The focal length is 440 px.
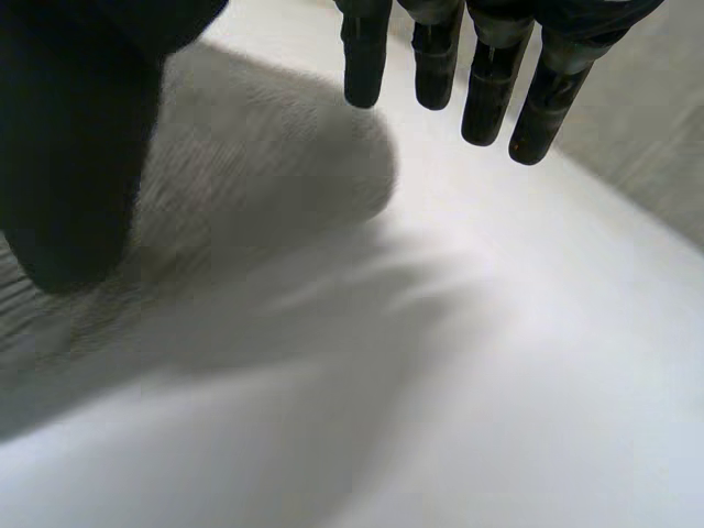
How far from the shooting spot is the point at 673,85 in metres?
0.510

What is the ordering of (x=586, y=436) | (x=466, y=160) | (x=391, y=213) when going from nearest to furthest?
(x=586, y=436) < (x=391, y=213) < (x=466, y=160)

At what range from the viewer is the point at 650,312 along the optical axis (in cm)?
31.0

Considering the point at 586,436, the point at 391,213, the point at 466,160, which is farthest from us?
the point at 466,160

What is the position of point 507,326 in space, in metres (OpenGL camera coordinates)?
(0.086, -0.035, -0.233)

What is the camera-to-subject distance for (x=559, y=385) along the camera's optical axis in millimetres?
213

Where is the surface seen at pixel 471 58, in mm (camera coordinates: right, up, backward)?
(198, 324, -692)

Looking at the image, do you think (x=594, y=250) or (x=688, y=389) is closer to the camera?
(x=688, y=389)

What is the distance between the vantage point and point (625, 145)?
55.6cm

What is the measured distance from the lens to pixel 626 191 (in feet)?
1.848

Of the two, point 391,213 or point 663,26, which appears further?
point 663,26

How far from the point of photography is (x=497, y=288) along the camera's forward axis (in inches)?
10.02

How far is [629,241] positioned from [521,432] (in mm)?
328

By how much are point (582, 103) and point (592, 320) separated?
0.438 m

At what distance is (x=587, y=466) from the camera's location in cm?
18.5

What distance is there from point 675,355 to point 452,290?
0.163 meters

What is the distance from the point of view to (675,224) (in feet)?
1.726

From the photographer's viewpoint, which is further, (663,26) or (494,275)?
(663,26)

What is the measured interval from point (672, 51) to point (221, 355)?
0.618m

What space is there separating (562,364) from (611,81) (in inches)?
19.44

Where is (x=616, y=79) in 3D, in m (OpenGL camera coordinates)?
(0.345, 0.233, -0.552)

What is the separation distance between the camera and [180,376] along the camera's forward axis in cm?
15.7

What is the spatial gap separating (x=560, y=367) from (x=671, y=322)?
0.504 feet
